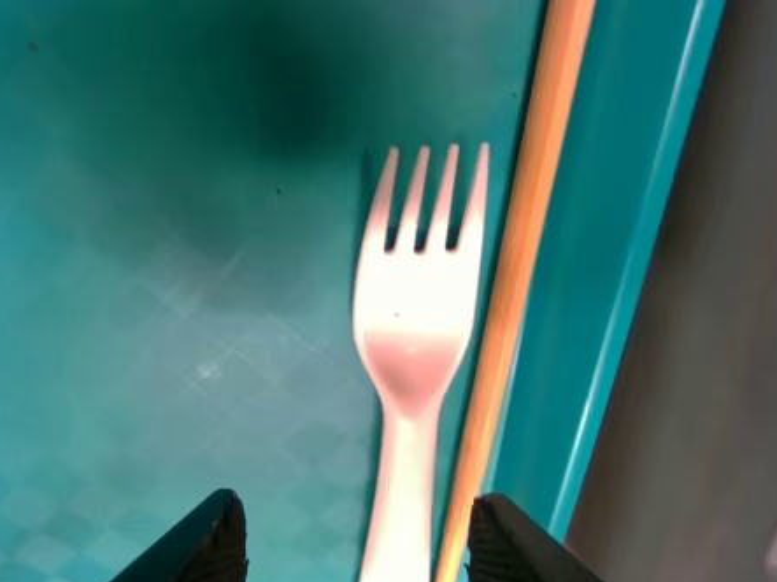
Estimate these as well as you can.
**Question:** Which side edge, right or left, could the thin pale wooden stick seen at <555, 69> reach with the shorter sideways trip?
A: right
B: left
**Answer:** A: right

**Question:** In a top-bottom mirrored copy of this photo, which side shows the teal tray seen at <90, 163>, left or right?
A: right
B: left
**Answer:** B: left

